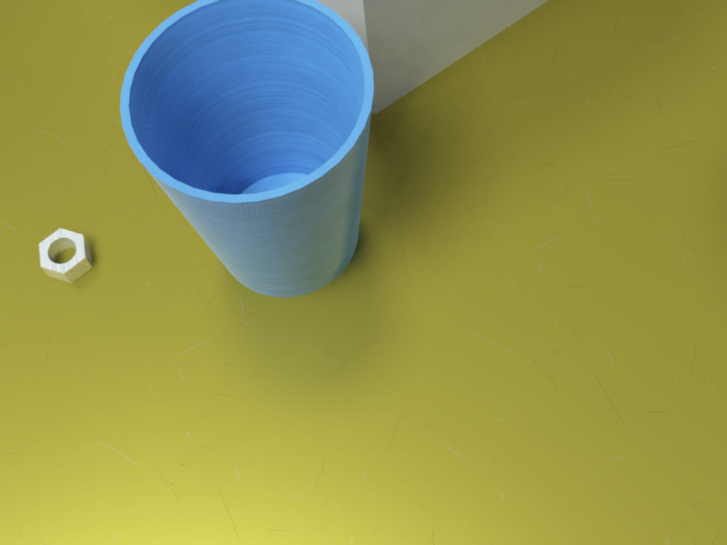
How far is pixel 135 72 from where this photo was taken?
0.370 m

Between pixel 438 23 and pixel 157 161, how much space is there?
14.9 cm

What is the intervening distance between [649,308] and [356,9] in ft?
0.560

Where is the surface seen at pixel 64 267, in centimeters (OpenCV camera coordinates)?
(-12.7, -0.2, 45.1)

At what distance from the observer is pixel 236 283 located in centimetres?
45.3

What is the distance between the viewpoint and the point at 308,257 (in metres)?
0.408

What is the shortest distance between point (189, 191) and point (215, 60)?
0.252ft

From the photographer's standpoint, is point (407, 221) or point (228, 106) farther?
point (407, 221)

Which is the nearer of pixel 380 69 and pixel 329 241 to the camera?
pixel 329 241

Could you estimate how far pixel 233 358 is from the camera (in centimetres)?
43.9

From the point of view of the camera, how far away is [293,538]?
0.407 m

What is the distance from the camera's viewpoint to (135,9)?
20.43 inches

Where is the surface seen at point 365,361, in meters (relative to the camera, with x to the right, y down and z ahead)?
(0.001, 0.037, 0.435)

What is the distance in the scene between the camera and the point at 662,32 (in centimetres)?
49.2

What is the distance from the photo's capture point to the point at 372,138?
47.9 cm

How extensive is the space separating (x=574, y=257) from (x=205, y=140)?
0.528ft

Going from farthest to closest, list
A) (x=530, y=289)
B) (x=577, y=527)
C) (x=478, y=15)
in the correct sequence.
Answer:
1. (x=478, y=15)
2. (x=530, y=289)
3. (x=577, y=527)
